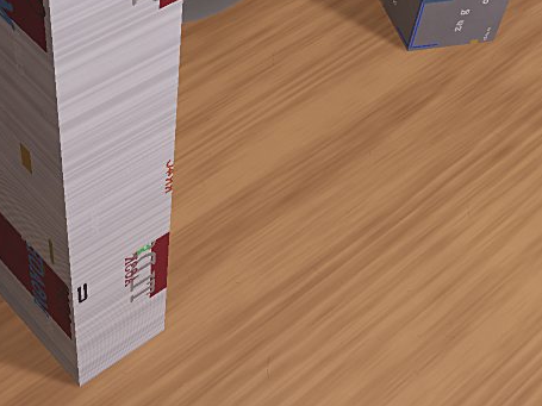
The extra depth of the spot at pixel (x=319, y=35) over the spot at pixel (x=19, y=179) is 289mm.
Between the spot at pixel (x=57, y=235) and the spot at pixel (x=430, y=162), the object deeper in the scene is the spot at pixel (x=430, y=162).
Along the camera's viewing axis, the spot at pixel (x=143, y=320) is 503mm out.
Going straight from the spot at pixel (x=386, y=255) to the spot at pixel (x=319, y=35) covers 197mm.
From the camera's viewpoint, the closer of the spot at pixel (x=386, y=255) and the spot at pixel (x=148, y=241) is the spot at pixel (x=148, y=241).
